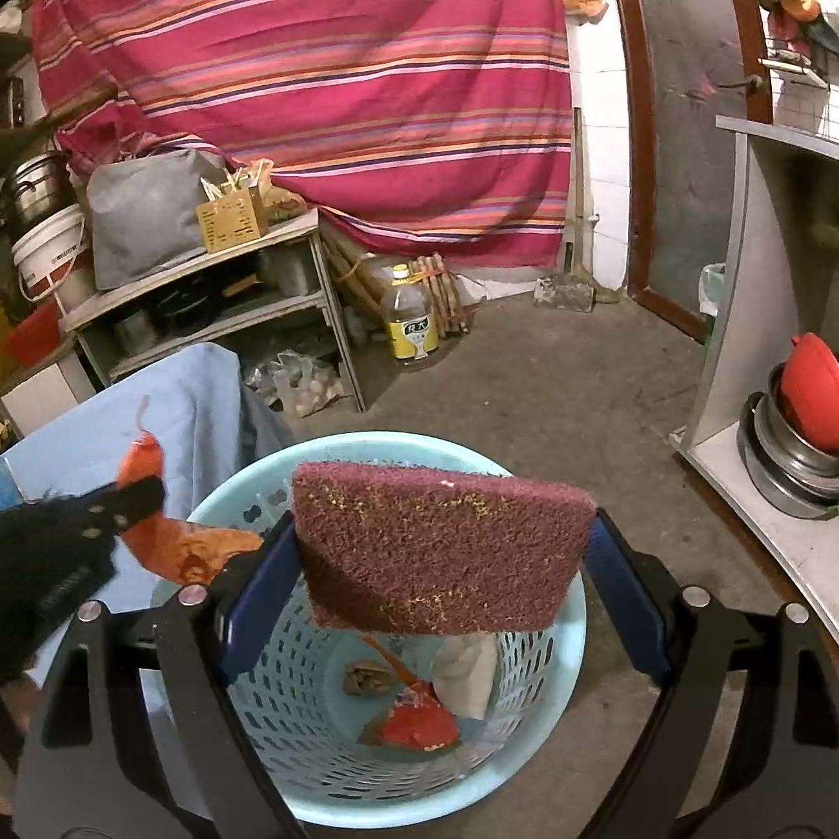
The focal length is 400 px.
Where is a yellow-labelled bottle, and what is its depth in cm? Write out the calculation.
Position in the image: (406, 301)
Endpoints: (398, 265), (418, 365)
Apparent size = √((418 − 398)² + (365 − 265)²) = 102 px
Real size ≈ 32.6 cm
Distance from the camera = focal length × real size ÷ apparent size = 400 × 32.6 ÷ 102 = 127.8 cm
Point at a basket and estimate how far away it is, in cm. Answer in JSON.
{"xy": [302, 723], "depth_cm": 24.3}
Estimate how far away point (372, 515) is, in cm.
9.8
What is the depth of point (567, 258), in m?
1.563
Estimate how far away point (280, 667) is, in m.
0.271
